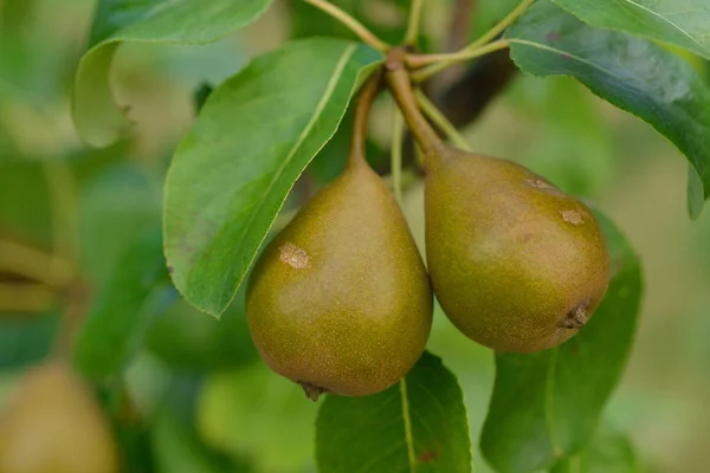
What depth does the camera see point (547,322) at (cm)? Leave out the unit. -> 39.1
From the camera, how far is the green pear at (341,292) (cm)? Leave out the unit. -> 38.9
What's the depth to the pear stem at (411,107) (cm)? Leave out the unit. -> 43.5
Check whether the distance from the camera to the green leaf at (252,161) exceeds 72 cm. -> no
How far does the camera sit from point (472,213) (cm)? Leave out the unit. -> 39.7
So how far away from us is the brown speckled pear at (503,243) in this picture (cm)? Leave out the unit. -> 38.7
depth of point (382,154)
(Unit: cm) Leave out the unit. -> 57.8
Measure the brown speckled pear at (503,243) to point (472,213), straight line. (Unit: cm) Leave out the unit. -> 1.5
